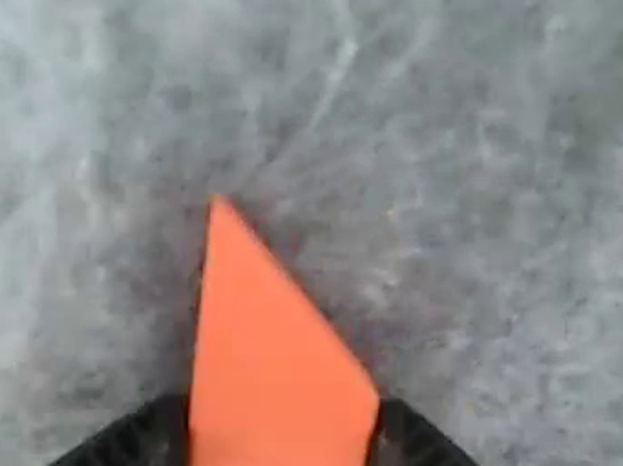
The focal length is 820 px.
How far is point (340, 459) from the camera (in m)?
0.12
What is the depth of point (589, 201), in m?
0.11
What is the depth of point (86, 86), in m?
0.10
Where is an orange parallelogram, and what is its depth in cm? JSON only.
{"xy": [260, 333], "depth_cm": 11.0}
